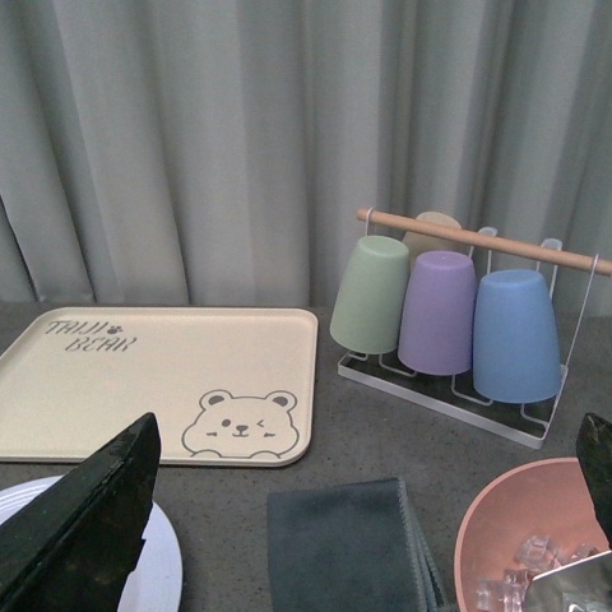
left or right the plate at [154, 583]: left
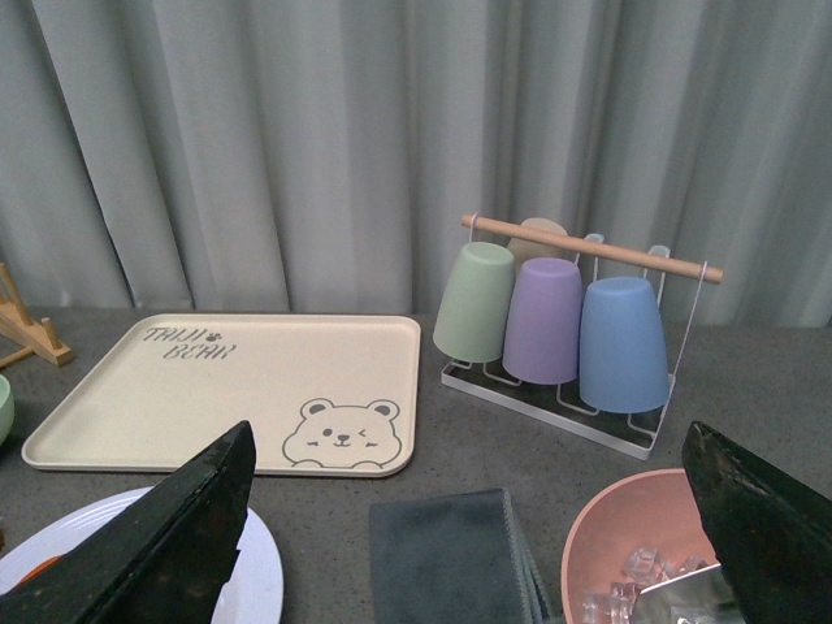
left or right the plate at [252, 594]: left
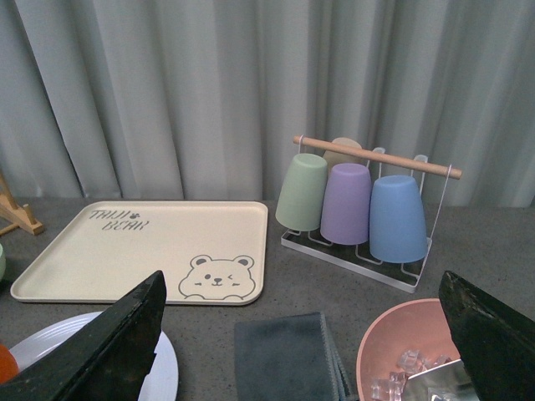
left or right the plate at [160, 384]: left
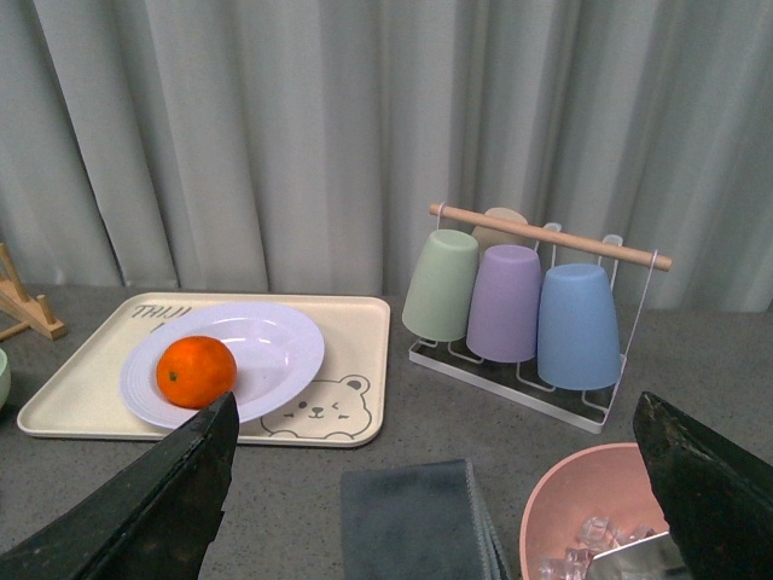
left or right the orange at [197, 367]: left
